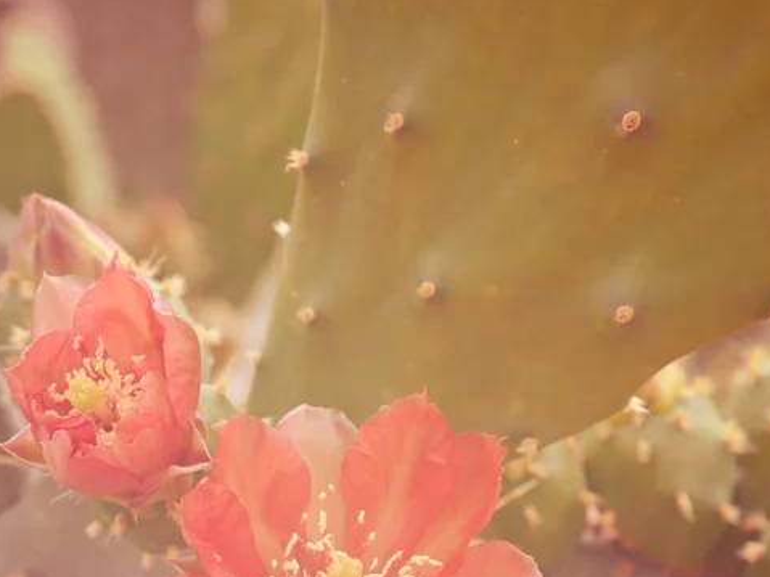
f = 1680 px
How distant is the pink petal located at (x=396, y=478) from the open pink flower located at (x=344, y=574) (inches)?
roughly 0.8 inches

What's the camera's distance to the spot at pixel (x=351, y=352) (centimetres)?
The spot at pixel (x=351, y=352) sits about 32.2 centimetres away.

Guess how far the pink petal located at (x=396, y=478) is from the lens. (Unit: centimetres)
It's about 27.8 centimetres away.

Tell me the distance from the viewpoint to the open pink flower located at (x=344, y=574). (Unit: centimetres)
About 26.7 centimetres from the camera.

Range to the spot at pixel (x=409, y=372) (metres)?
It's 0.318 metres away.

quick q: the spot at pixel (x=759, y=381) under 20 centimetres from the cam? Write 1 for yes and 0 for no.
0

